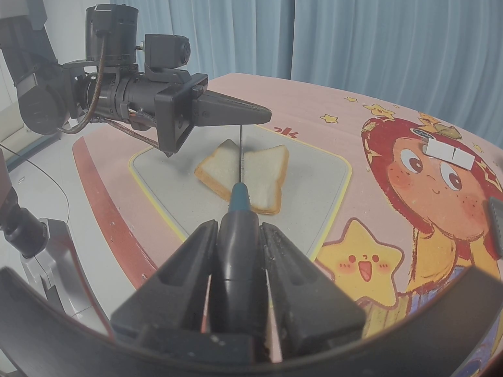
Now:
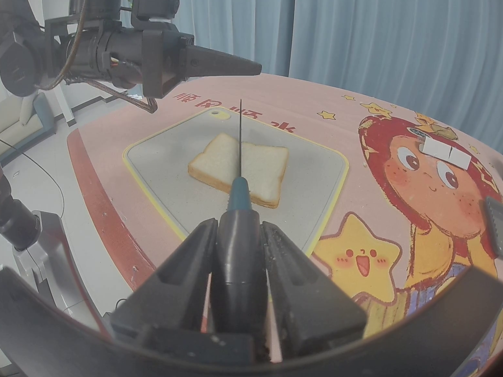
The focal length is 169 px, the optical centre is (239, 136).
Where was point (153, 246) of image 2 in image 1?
[161, 254]
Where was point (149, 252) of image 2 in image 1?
[156, 260]
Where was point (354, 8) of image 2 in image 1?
[354, 7]
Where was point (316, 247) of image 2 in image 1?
[319, 253]
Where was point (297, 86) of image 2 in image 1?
[299, 89]
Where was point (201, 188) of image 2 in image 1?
[206, 196]
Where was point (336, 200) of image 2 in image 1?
[339, 206]
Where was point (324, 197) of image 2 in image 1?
[327, 203]
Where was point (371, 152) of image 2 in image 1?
[374, 155]
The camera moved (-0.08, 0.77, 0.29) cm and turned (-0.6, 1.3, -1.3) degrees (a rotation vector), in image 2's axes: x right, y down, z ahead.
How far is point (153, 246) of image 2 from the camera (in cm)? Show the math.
Match in image 1: (161, 254)
Lens distortion: too large to triangulate
Estimated depth ≈ 11.5 cm
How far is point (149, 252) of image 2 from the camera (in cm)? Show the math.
Match in image 1: (156, 260)
Lens distortion: too large to triangulate
Estimated depth ≈ 11.1 cm
